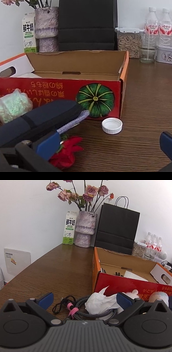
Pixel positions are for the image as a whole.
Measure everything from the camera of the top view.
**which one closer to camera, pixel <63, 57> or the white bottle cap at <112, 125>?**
white bottle cap at <112, 125>

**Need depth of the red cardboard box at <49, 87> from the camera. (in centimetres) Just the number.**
25.1

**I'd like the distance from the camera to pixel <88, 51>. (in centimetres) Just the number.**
44.5

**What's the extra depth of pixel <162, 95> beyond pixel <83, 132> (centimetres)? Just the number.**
9.0

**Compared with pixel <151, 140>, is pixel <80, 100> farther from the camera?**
Yes

